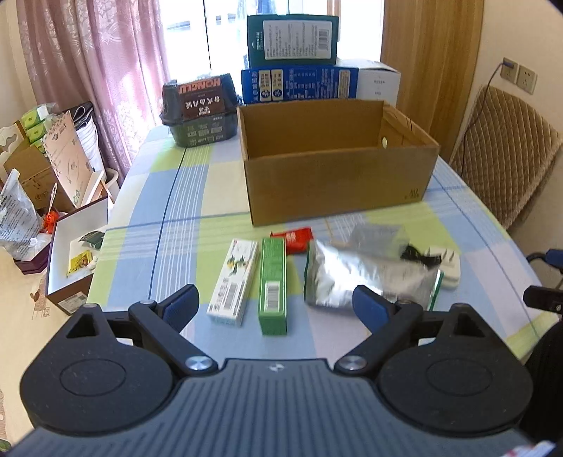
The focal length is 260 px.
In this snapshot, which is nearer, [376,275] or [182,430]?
[182,430]

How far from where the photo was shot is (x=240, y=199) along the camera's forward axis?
1.595 feet

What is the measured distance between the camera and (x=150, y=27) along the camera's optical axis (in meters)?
1.027

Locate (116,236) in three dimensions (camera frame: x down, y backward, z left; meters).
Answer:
(0.022, -0.424, 0.298)

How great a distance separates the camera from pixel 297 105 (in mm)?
501

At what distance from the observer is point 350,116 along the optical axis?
1.762 feet

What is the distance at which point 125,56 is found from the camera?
1.100 meters

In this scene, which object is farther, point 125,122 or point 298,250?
point 125,122

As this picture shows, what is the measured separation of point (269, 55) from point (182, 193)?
35.4 cm

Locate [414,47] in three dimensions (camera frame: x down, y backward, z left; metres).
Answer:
(-0.607, -0.658, -0.471)

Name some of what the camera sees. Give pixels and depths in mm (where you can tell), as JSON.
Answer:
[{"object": "barcode", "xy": [229, 297], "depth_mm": 313}, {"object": "table", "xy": [158, 197], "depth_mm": 495}, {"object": "small red packet", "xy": [297, 239], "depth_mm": 389}, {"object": "crumpled silver foil pouch", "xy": [366, 278]}, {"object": "long green carton", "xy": [273, 285], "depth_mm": 291}, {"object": "open brown cardboard box", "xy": [334, 176], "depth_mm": 383}]

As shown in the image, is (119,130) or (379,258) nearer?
(379,258)

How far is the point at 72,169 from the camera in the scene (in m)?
0.966

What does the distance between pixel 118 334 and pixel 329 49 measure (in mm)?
624

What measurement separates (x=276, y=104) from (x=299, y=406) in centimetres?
52.8

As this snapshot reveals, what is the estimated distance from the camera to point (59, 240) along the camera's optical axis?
2.232 ft

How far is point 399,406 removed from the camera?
0.041 meters

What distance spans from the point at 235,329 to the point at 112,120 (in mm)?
1616
